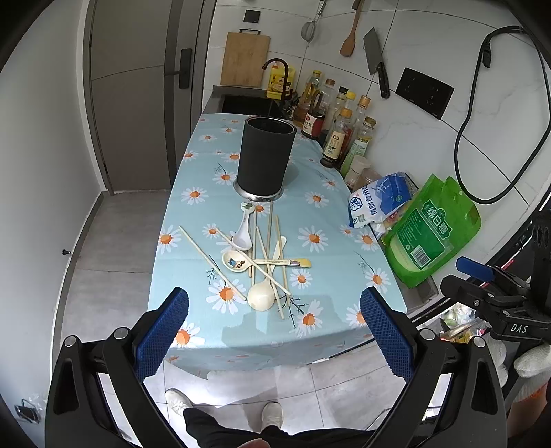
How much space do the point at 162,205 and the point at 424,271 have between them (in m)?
1.75

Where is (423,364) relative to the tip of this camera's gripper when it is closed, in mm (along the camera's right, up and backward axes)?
(51, -11, 81)

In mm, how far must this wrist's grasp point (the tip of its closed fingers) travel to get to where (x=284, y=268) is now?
236

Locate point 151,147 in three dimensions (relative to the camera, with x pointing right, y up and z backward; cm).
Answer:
(-94.5, 62.6, -131.7)

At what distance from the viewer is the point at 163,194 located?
5.348 ft

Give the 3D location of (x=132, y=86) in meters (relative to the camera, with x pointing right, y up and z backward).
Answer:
(-0.957, 0.955, -0.914)

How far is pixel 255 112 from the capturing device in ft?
3.92

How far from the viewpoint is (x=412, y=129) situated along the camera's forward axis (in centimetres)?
40.0

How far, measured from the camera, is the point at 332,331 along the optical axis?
1.002 ft

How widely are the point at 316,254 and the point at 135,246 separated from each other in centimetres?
138.0

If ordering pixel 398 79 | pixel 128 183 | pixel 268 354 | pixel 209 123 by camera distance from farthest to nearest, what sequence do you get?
pixel 128 183 → pixel 209 123 → pixel 398 79 → pixel 268 354

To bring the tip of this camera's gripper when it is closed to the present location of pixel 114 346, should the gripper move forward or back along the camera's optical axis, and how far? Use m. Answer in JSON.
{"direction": "back", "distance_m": 0.077}

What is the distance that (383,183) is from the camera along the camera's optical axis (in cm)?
46.2

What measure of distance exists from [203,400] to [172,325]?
3.641 feet

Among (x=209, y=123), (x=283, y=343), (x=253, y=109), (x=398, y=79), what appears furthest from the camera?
(x=253, y=109)

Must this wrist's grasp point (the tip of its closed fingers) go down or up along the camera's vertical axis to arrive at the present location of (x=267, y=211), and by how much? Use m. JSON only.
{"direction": "up", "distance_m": 0.077}

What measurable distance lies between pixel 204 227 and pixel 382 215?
1.284ft

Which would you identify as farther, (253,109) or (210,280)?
(253,109)

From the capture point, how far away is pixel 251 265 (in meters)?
0.35

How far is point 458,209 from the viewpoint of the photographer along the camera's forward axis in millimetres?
284

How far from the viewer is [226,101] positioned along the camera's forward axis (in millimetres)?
1073

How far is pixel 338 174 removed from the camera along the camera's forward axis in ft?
2.07

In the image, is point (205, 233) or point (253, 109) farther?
point (253, 109)

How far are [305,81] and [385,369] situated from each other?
1849 millimetres

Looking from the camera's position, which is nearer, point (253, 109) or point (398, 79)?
point (398, 79)

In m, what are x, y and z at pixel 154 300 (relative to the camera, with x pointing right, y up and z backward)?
(-0.191, -0.108, -0.278)

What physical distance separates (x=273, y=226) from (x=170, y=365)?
994mm
